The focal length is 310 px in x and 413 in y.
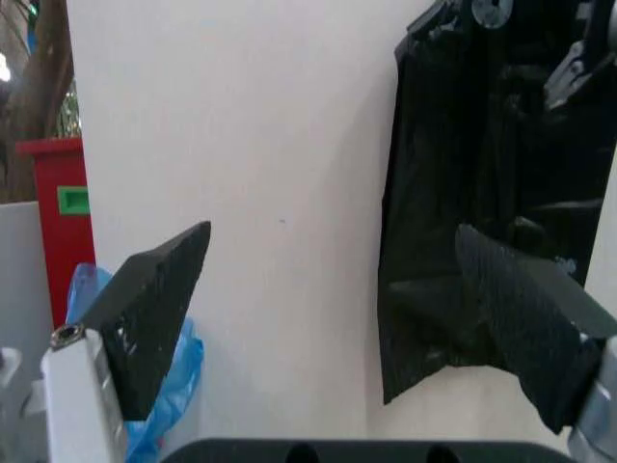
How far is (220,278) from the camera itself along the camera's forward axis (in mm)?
476

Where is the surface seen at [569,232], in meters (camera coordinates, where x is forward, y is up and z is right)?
(0.437, 0.001, 0.372)

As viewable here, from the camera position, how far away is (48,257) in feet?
1.923

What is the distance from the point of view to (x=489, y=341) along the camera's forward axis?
19.51 inches

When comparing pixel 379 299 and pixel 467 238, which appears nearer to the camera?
pixel 467 238

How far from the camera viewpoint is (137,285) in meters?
0.085

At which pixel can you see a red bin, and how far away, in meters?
(60, 232), 0.583 meters

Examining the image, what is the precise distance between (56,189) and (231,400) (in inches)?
17.18

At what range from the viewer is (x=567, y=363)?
7.2 centimetres

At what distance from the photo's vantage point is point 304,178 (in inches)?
18.33

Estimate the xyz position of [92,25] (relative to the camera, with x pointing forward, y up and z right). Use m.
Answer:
(0.405, 0.204, -0.280)

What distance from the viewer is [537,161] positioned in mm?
439

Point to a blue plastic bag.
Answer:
[178,363]

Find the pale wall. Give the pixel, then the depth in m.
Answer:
(251, 174), 0.457 m

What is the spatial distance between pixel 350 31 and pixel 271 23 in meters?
0.111

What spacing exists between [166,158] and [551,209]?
55.2cm

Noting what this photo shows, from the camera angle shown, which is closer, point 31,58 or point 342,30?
point 342,30

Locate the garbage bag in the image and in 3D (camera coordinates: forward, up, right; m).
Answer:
(463, 212), at (0.459, 0.023, 0.232)

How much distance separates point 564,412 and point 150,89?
0.480 meters

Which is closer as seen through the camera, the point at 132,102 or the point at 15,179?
the point at 132,102

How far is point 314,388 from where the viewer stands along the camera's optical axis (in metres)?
0.520
